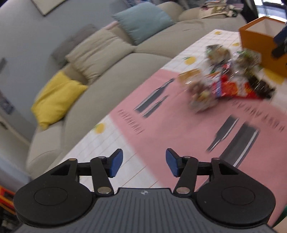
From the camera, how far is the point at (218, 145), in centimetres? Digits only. 23.2
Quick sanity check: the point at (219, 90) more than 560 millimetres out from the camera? nope
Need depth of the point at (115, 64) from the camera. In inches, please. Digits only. 34.8
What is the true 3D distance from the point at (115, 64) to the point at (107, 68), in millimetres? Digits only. 61
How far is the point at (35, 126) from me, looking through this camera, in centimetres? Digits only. 116.9
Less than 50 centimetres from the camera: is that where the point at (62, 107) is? nope
